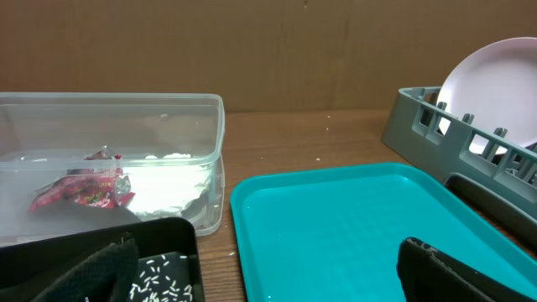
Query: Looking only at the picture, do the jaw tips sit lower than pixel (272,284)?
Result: no
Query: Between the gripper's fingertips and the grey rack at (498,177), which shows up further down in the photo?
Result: the gripper's fingertips
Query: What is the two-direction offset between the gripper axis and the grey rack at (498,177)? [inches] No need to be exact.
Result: 12 inches right; 4 inches down
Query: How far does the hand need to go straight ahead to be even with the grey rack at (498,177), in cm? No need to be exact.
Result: around 23 centimetres
